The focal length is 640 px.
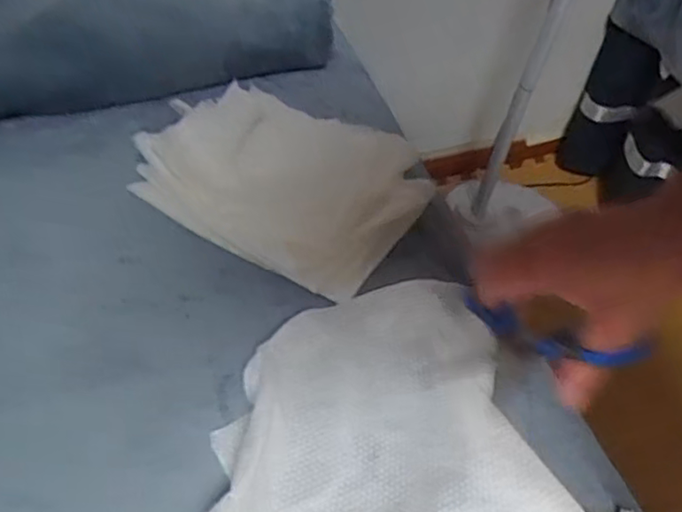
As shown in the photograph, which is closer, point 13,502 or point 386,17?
point 13,502

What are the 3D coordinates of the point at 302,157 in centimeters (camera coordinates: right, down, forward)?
(-3.7, -9.5, 61.7)

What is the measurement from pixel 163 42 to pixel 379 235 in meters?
0.32

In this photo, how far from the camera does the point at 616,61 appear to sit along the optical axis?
55.98 inches

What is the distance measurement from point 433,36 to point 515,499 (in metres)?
1.02

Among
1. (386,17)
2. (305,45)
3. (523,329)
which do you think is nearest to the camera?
(523,329)

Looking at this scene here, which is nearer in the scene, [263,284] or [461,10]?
[263,284]

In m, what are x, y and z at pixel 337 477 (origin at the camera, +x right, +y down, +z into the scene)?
(-0.002, 0.161, 0.467)

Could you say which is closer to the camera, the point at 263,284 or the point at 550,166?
the point at 263,284

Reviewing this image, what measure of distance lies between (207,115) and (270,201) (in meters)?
0.11

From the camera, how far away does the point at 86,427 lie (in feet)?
1.56

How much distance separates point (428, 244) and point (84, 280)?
0.31 m

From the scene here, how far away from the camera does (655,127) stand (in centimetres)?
37.0

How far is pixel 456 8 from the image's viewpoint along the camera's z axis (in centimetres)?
116.8

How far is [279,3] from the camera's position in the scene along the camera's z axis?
0.70m

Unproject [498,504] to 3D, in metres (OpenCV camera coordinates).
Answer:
(0.106, 0.167, 0.432)

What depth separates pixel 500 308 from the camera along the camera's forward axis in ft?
1.31

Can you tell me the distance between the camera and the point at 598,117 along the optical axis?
1.45 m

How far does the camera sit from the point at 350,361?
1.685 ft

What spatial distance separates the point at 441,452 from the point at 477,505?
46mm

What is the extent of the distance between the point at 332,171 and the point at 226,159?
0.10 m

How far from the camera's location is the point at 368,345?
52.3cm

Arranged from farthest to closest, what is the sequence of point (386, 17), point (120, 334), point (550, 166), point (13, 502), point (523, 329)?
point (550, 166) → point (386, 17) → point (120, 334) → point (13, 502) → point (523, 329)
